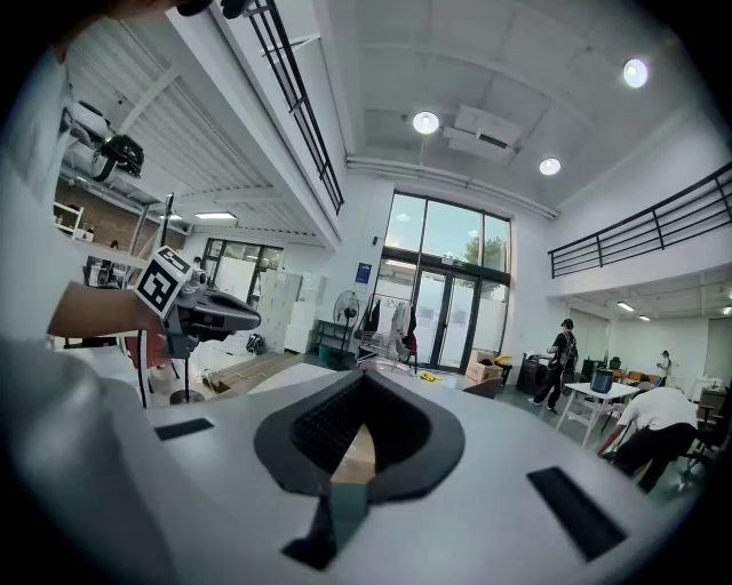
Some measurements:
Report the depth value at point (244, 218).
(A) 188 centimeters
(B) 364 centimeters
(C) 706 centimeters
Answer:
B
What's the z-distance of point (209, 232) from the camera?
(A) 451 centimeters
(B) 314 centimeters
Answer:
A
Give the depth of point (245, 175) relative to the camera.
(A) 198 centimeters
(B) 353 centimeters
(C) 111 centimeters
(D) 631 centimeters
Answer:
A
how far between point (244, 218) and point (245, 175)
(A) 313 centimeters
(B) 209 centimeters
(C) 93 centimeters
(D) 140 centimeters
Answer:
B
